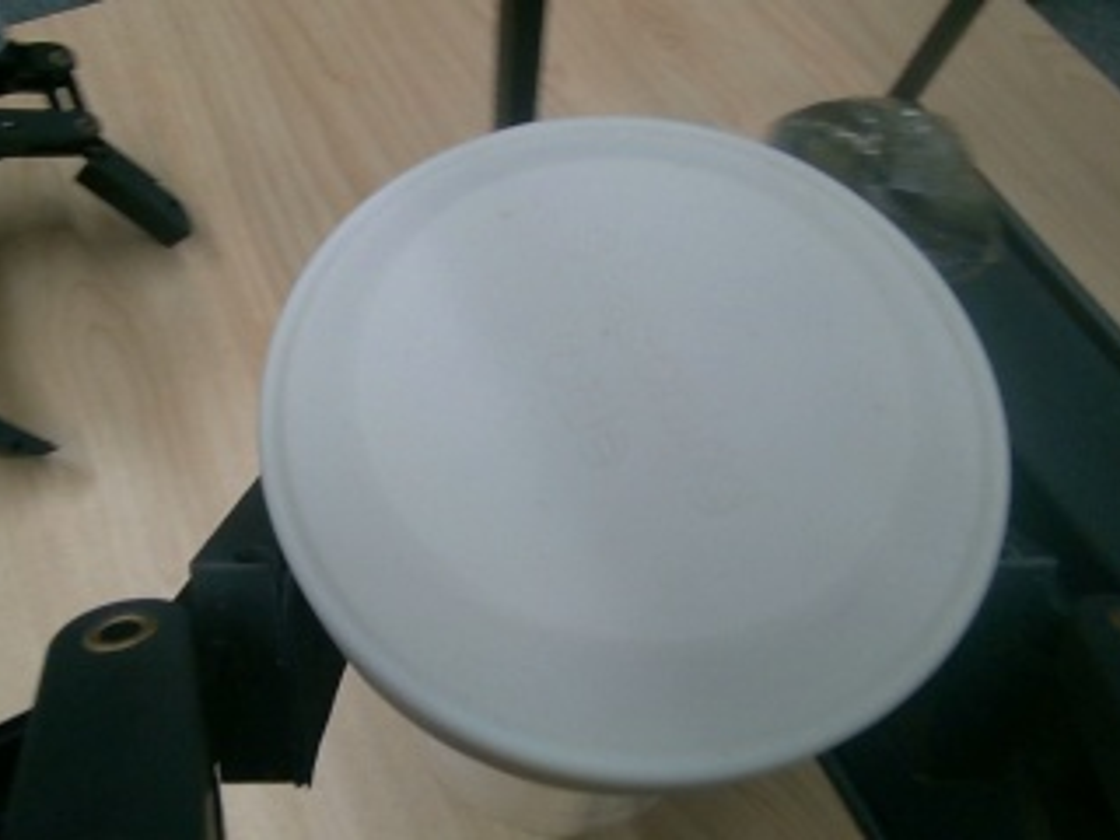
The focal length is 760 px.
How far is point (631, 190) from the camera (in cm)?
8.7
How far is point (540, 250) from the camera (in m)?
0.084
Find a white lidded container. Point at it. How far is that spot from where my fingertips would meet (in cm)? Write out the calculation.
Where the fingertips would meet: pixel (566, 464), depth ≈ 11.2 cm
White lidded container: pixel (638, 435), depth ≈ 7.5 cm
Ahead = object depth − fingertip depth = 7.5 − 11.2 = -3.7 cm
Right of the fingertips ≈ 0.4 cm
Down from the fingertips ≈ -0.5 cm
Total distance = √(ahead² + right² + down²) = √((-3.7)² + 0.4² + (-0.5)²) = 3.8 cm
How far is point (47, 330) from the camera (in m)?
0.292
